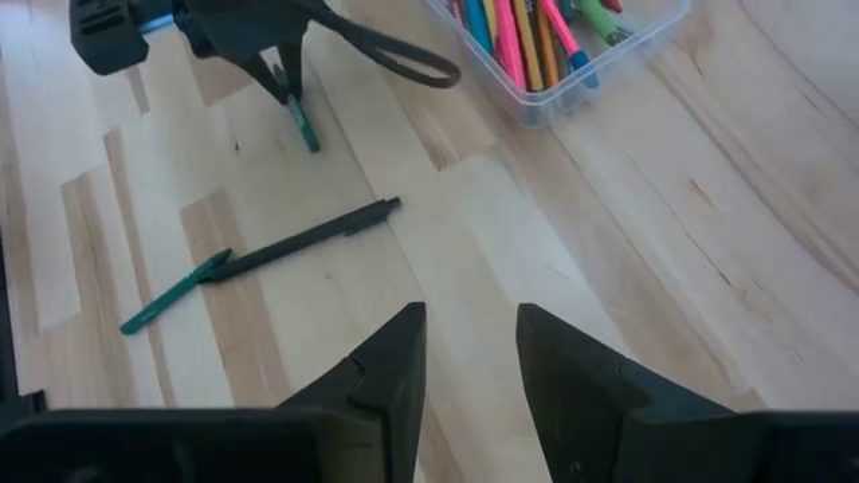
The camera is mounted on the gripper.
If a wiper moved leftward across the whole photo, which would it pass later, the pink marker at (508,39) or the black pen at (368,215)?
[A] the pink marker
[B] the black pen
B

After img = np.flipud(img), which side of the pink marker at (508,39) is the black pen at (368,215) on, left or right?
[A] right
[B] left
B

